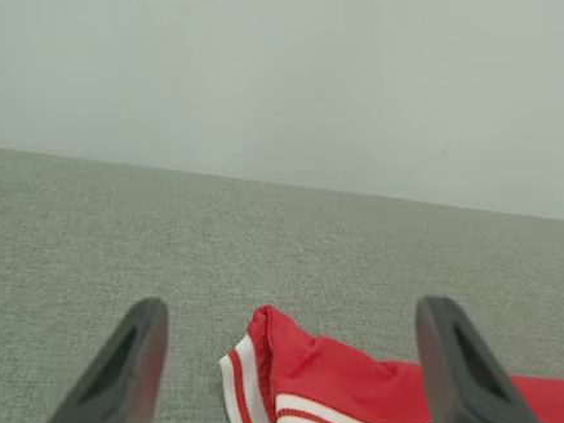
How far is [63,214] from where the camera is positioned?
1.106 feet

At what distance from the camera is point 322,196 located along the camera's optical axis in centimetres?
43.7

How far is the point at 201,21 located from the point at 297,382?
0.423m

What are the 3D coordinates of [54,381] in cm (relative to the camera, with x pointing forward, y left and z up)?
(22.3, 8.2, -6.1)

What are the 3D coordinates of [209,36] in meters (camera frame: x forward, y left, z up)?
(0.570, 0.065, 0.155)

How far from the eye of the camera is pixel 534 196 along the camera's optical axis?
0.687 metres

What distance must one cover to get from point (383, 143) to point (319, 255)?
31.6 cm

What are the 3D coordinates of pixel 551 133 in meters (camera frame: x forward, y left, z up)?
(0.659, -0.278, 0.081)

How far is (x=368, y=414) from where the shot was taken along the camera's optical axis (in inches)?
8.40

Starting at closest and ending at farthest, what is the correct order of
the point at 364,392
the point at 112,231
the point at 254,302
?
the point at 364,392, the point at 254,302, the point at 112,231

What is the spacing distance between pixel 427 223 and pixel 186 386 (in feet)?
0.797

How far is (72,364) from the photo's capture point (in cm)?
23.2

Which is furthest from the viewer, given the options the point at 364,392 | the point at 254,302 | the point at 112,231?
the point at 112,231

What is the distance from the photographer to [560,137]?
0.663 m

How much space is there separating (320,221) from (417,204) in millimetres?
102

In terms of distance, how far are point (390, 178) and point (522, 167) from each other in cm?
14.4

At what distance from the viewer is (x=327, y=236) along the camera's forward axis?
37.1cm

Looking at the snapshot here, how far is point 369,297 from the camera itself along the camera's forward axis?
0.315 metres

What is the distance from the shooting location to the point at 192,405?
0.737 ft

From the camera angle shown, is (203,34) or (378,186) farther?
(378,186)

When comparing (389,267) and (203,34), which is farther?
(203,34)

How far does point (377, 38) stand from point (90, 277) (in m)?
0.402
